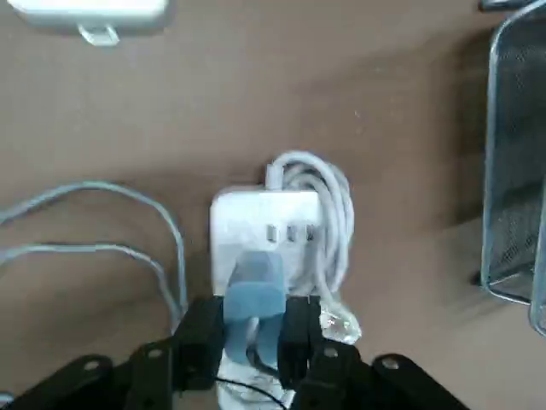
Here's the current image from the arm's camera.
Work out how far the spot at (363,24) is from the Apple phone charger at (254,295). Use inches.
approx. 8.9 inches
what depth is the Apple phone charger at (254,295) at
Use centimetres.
approx. 13.4 centimetres
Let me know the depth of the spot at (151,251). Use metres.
approx. 0.235 metres
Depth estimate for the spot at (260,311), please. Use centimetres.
approx. 13.4 centimetres
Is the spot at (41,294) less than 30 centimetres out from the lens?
yes
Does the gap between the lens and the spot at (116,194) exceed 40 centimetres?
no
